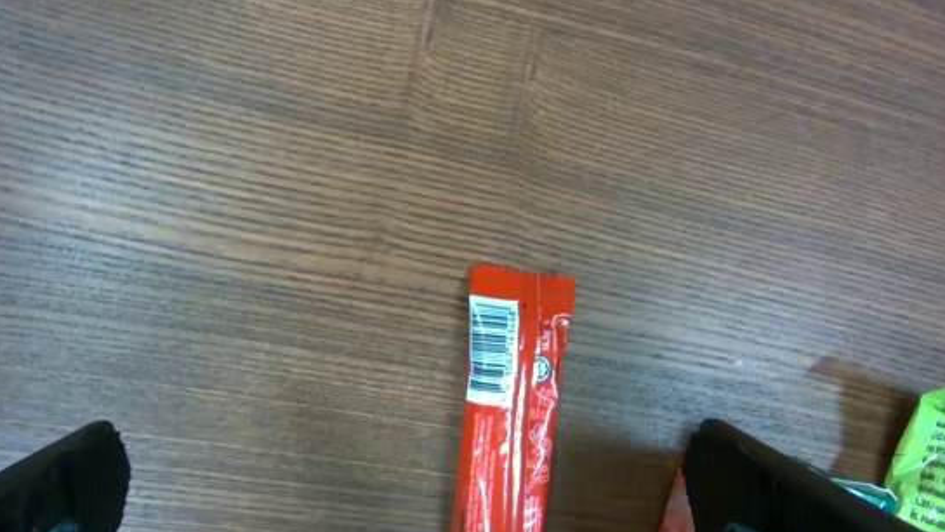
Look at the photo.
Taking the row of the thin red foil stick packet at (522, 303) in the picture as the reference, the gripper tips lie below it.
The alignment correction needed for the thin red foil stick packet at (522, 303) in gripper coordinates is 0.036 m to the right and 0.020 m down.
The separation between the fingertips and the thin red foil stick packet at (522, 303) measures 0.092 m.
